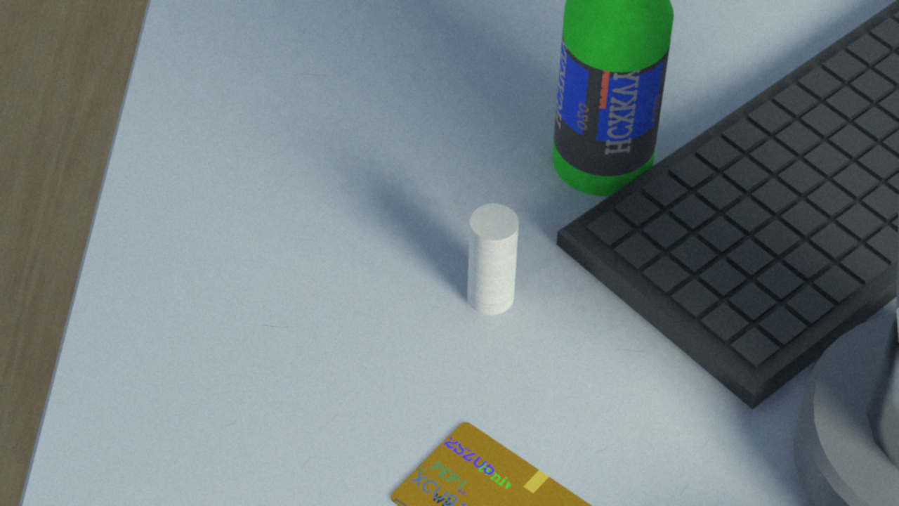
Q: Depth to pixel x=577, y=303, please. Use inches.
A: 36.1 in
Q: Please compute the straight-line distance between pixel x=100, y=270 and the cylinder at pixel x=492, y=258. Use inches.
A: 7.6 in
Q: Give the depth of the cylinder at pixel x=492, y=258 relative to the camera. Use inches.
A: 34.7 in
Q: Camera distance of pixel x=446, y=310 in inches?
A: 36.0 in
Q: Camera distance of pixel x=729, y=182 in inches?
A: 37.4 in
